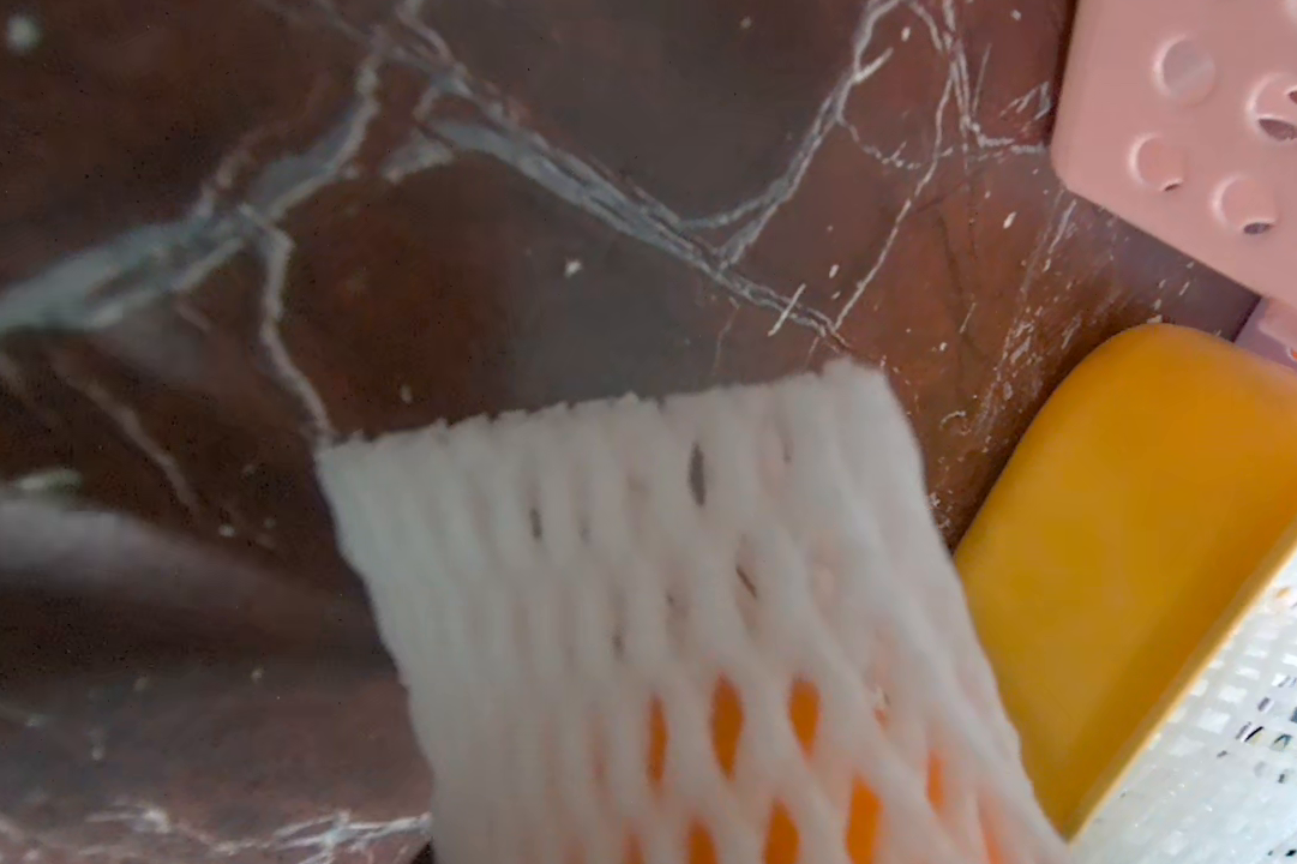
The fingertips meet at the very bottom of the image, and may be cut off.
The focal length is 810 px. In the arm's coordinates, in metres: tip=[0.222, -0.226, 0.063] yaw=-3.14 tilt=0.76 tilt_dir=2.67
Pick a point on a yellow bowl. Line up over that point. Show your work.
Yellow bowl: at (1144, 532)
Going straight down, the gripper lands at: (527, 577)
Gap right in the image ≈ 0.125 m
Gap up in the image ≈ -0.050 m, after correcting for the viewing angle (in raw pixels, the point is above the landing spot)
Image right, in the arm's axes = (cos(yaw), sin(yaw)) = (cos(-3.14), sin(-3.14)) = (-1.000, -0.002)
Image up, in the arm's axes = (-sin(yaw), cos(yaw)) = (0.002, -1.000)
Move = gap right × image right + gap up × image up = 0.125 × (-1.000, -0.002) + (-0.050) × (0.002, -1.000) = (-0.125, 0.050) m
Target = tip + move = (0.222, -0.226) + (-0.125, 0.050) = (0.097, -0.176) m
Length of the move = √((-0.125)² + 0.050²) = 0.135 m
Lined up to begin with (within 0.02 m)? 0.135 ≥ 0.02, so no
